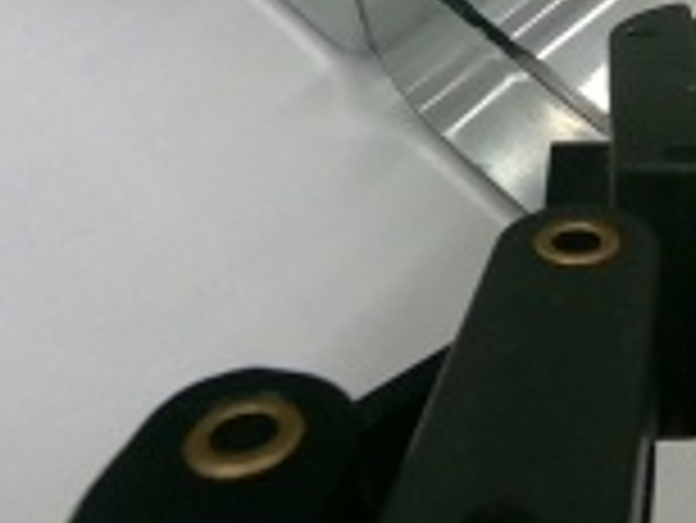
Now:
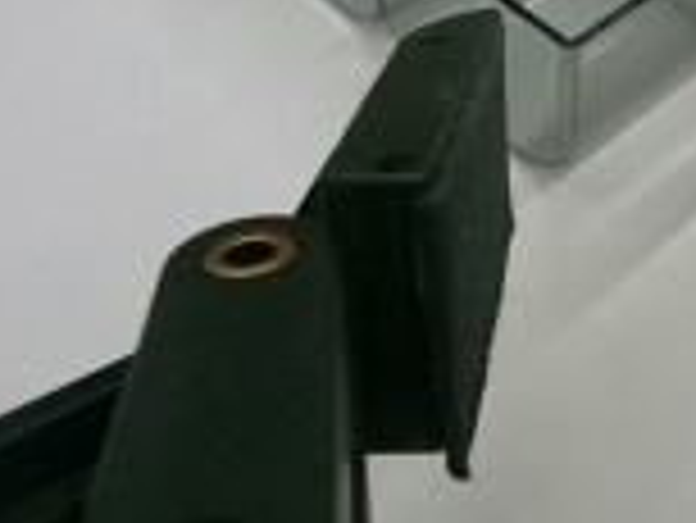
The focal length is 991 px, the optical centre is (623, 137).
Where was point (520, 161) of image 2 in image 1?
hidden
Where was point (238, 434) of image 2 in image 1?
on the gripper
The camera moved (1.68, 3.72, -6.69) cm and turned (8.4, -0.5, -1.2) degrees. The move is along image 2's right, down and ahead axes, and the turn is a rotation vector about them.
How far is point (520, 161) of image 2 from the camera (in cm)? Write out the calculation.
Match in image 1: hidden, so can't triangulate
Depth by eye ~ 21.7 cm
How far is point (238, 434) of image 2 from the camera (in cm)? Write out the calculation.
Match in image 1: it moves with the camera, so can't triangulate
Depth by eye ~ 5.8 cm
